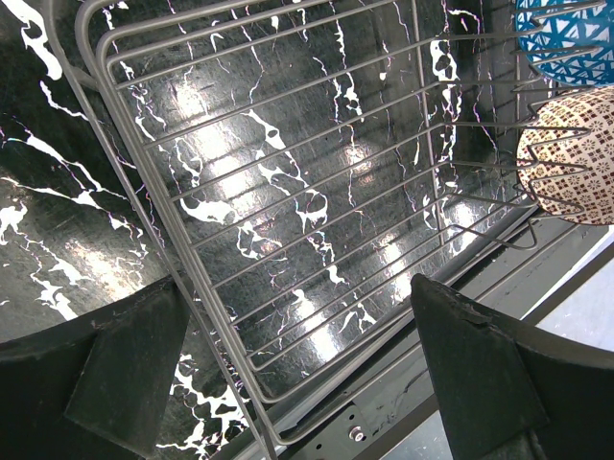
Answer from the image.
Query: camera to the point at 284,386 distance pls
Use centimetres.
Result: 31.4 cm
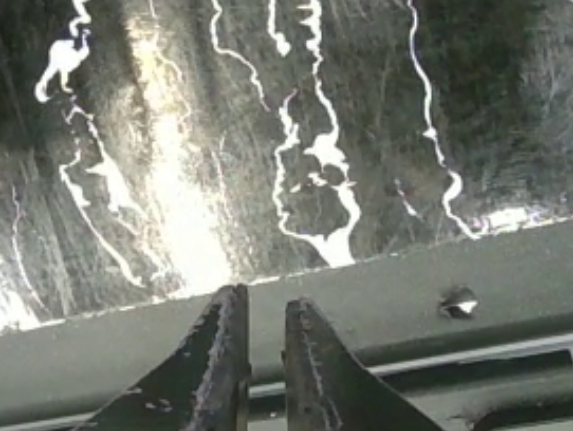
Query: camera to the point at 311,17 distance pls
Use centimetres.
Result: 22.2 cm
